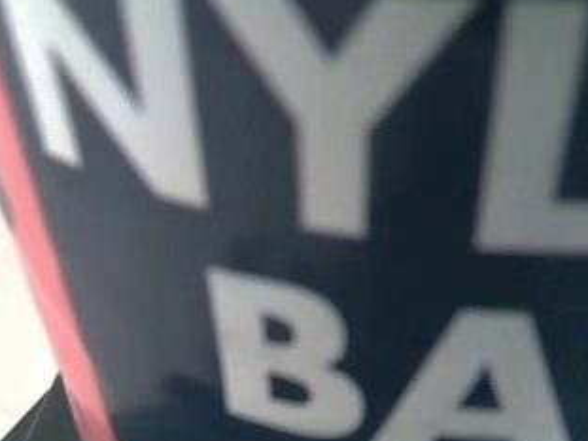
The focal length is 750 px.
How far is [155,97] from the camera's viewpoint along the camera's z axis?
43 millimetres

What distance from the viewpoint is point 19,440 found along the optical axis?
0.216 ft

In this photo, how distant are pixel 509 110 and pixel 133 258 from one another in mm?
26

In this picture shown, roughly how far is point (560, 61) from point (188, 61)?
2.0 cm

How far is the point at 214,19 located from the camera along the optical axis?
40mm

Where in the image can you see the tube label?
(483, 211)

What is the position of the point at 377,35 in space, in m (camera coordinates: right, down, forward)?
(0.004, -0.009, 0.038)

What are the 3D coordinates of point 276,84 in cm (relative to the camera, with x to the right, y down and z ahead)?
(-0.1, -0.7, 4.0)

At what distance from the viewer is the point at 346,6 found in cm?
3.8

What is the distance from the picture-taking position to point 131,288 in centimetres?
5.1

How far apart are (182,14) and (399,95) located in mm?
12

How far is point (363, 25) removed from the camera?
38 millimetres

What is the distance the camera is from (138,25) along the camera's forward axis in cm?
4.2

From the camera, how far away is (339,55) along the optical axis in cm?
3.9
